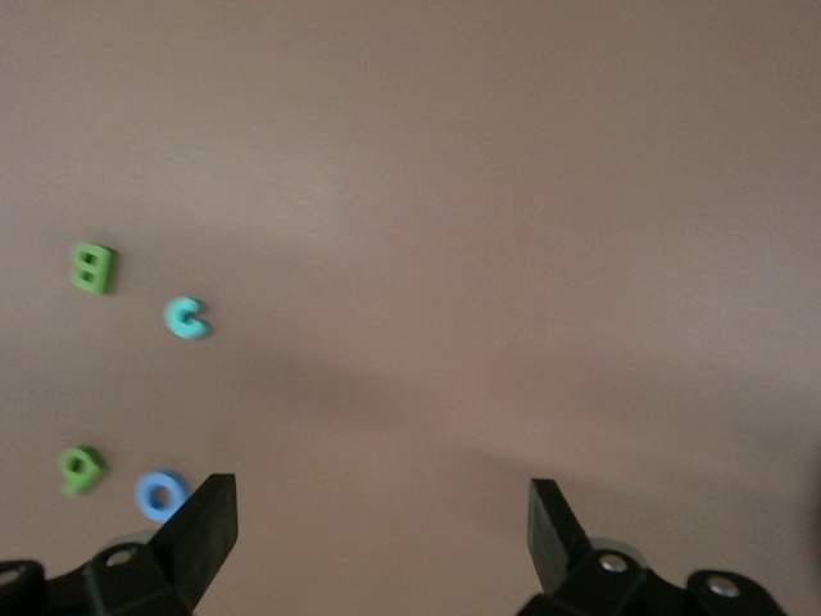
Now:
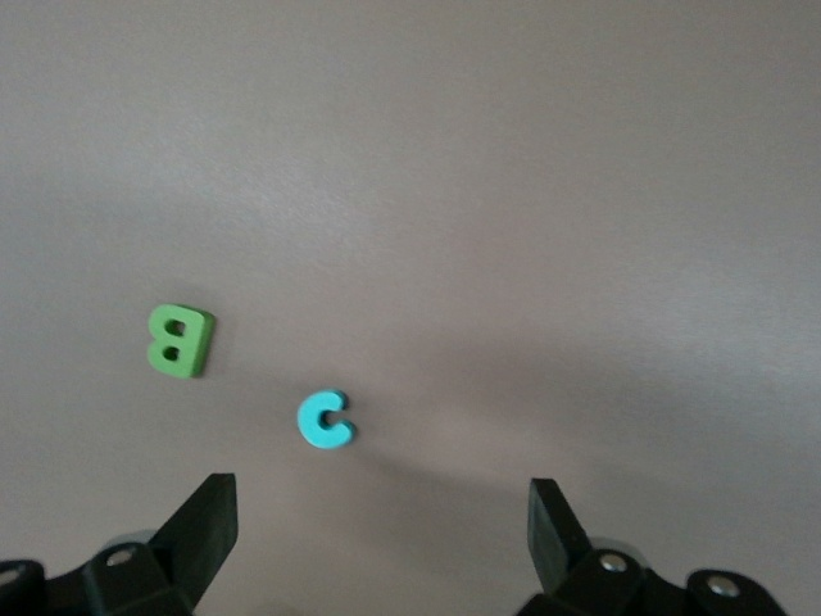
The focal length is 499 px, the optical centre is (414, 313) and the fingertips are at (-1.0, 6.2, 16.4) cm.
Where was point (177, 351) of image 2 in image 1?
[91, 275]
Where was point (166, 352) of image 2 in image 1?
[83, 275]
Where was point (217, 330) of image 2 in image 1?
[121, 262]
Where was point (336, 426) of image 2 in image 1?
[194, 323]
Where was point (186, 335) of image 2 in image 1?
[98, 265]
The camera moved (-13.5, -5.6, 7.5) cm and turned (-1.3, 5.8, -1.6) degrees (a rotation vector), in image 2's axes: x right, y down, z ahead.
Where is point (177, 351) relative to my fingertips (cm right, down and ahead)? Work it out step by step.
Match in image 1: (91, 275)
Lens distortion: small
With the camera's turn undone = (91, 275) rotated by (1.3, -5.8, 1.6) degrees = (15, 250)
Parallax in x = 15 − 177 = -162 px
Pixels from centre = 15 − 414 = -399 px
Depth = (focal length × move right − pixels from centre × move ahead) / parallax = (499 × (-13.5) − (-399) × 7.5) / (-162) = (-6736.5 − (-2992.5)) / (-162) = -3744 / (-162) = 23.1 cm
Right of the camera = (x − centre x) × depth / focal length = (177 − 414) × 23.1 / 499 = -11.0 cm
Down from the camera = (y − centre y) × depth / focal length = (351 − 313) × 23.1 / 499 = 1.8 cm
From the fingertips = (right, down, depth) − fingertips = (-11.0, 1.8, 23.1) − (-1.0, 6.2, 16.4) = (-10.0, -4.4, 6.7) cm
Would closing now pinch that exact spot? no
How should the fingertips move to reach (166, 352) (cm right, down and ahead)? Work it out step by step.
Match in image 1: (83, 275)
Lens distortion: small
With the camera's turn undone = (83, 275) rotated by (1.3, -5.8, 1.6) degrees = (5, 249)
Parallax in x = 5 − 166 = -161 px
Pixels from centre = 5 − 414 = -409 px
Depth = (focal length × move right − pixels from centre × move ahead) / parallax = (499 × (-13.5) − (-409) × 7.5) / (-161) = (-6736.5 − (-3067.5)) / (-161) = -3669 / (-161) = 22.8 cm
Right of the camera = (x − centre x) × depth / focal length = (166 − 414) × 22.8 / 499 = -11.3 cm
Down from the camera = (y − centre y) × depth / focal length = (352 − 313) × 22.8 / 499 = 1.8 cm
From the fingertips = (right, down, depth) − fingertips = (-11.3, 1.8, 22.8) − (-1.0, 6.2, 16.4) = (-10.3, -4.4, 6.4) cm
Would closing now pinch that exact spot? no
